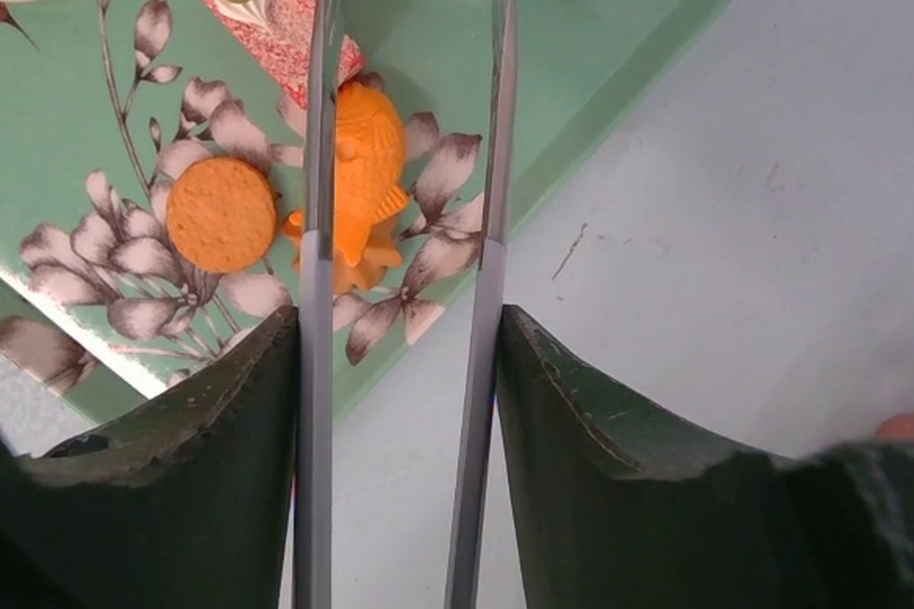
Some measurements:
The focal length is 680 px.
After turning this image 90 degrees to the right, is the pink block near (277, 46) in the bottom or top half? Top.
Does moving the pink block near (277, 46) to the image centre require increasing its x-coordinate? Yes.
